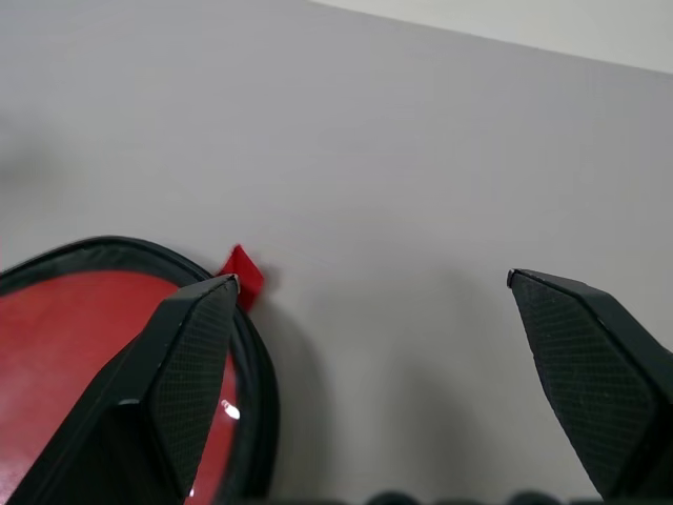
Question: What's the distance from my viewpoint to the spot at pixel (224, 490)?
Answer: The spot at pixel (224, 490) sits about 4.8 in away.

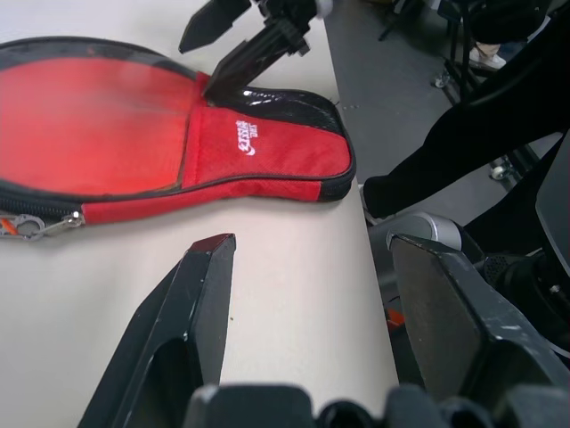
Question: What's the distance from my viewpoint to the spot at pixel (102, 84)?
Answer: The spot at pixel (102, 84) sits about 10.3 in away.

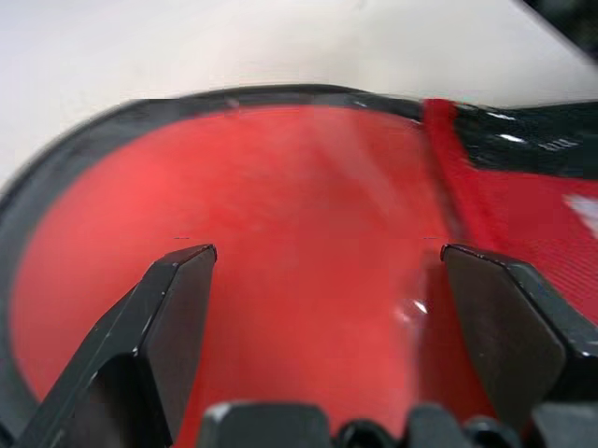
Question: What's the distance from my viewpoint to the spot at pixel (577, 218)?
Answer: The spot at pixel (577, 218) sits about 4.4 in away.

